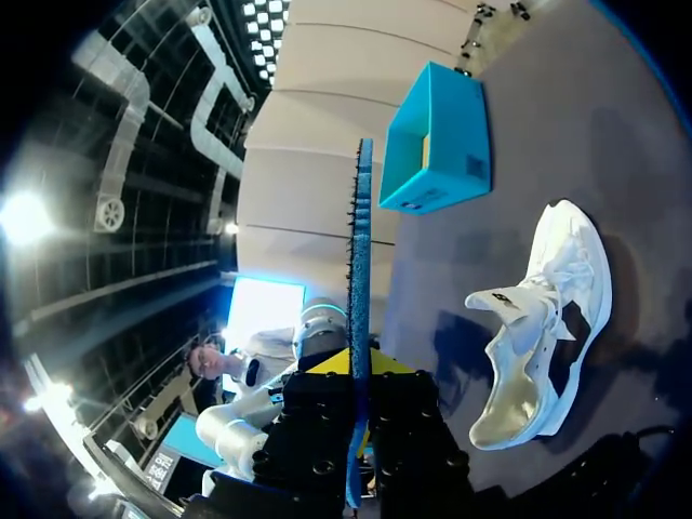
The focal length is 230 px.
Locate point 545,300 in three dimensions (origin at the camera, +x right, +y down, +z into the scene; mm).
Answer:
(161, 30, 151)

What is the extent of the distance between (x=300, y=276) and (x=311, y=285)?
140mm

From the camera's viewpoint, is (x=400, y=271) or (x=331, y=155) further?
(x=331, y=155)

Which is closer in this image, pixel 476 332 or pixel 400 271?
pixel 476 332

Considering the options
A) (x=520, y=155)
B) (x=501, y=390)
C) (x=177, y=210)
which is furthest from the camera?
(x=177, y=210)

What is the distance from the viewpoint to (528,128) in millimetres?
252

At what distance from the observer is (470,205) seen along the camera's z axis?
439 millimetres

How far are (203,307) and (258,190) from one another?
493.2 cm

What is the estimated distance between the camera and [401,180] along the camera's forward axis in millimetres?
706

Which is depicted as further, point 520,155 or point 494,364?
point 520,155

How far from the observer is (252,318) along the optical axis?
1746mm

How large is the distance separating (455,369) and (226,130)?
6536 millimetres

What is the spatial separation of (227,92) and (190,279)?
4.792 m

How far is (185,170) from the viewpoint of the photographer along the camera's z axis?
11.615 feet

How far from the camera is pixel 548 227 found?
18.7cm

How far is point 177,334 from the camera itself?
13.225 ft

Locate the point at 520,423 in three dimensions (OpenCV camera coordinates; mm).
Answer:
(183, 181, 166)

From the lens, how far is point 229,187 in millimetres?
5134

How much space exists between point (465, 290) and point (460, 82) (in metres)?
0.462

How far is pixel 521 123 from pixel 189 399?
22.324 feet

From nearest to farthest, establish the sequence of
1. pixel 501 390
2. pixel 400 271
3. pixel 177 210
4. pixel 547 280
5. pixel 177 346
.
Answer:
pixel 547 280 → pixel 501 390 → pixel 400 271 → pixel 177 210 → pixel 177 346

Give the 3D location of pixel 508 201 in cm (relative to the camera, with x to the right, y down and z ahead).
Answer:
(25.3, -11.1, 32.2)

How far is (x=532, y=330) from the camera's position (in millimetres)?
135
